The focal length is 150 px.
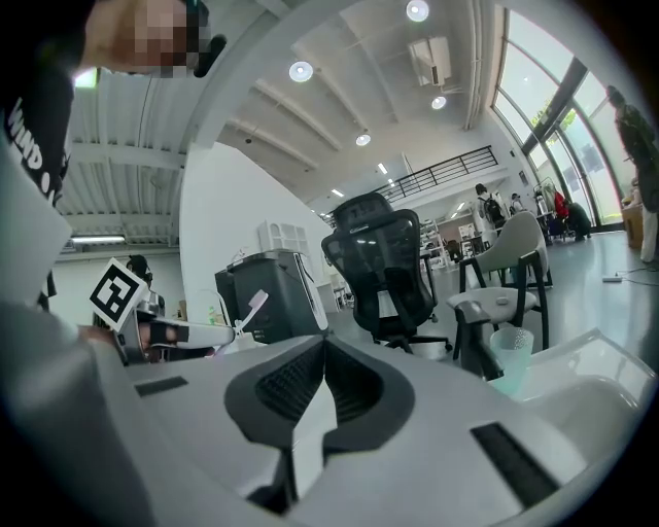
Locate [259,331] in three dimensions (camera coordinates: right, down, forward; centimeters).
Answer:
(-52.1, 53.9, 104.8)

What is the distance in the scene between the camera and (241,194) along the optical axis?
7.506 ft

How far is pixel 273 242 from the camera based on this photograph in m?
2.399

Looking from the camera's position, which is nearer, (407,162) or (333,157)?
(407,162)

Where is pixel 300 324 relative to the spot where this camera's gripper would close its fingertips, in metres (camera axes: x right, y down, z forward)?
(-0.215, 0.437, 1.010)

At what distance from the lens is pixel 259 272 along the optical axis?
1109mm

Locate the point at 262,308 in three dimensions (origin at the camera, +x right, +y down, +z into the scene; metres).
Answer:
(-0.498, 0.356, 1.069)

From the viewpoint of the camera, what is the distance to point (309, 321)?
1.214 m

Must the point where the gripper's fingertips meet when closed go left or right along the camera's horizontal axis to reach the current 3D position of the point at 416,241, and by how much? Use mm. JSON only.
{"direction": "right", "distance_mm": 418}

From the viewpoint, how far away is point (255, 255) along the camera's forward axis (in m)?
1.082

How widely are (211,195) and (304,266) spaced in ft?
3.770

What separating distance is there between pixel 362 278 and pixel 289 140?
20.419 feet

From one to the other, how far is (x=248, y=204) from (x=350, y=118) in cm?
494.4

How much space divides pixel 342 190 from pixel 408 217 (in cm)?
683.6

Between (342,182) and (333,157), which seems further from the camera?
(342,182)

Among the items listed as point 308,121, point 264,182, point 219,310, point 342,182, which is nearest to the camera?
point 219,310

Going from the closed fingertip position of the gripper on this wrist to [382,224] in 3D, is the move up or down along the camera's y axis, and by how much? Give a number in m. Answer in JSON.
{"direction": "up", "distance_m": 0.214}

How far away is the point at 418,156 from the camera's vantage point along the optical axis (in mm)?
4605

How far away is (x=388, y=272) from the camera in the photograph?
811mm

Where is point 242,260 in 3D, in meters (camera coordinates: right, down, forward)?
(-0.650, 0.005, 1.072)

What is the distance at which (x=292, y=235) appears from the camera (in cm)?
286.2

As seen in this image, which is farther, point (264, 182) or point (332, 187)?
point (332, 187)

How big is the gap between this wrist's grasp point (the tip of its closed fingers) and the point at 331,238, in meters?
0.728

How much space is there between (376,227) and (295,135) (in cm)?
610.7

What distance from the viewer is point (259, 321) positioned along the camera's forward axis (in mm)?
1062

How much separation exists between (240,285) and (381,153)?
6.467 meters

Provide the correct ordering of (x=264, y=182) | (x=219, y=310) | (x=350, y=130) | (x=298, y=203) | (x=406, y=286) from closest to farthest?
(x=406, y=286) < (x=219, y=310) < (x=264, y=182) < (x=298, y=203) < (x=350, y=130)
